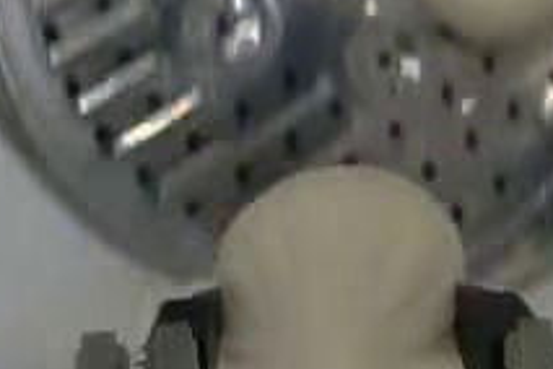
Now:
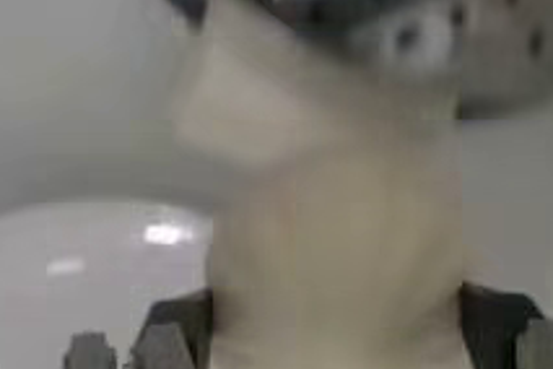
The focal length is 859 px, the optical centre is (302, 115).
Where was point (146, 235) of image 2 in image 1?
out of view
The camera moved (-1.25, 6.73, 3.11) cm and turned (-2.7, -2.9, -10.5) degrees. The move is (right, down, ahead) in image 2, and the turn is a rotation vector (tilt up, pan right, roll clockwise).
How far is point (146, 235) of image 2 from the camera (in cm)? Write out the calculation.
Same point in image 1: out of view, so can't triangulate
Estimated depth ≈ 43.6 cm
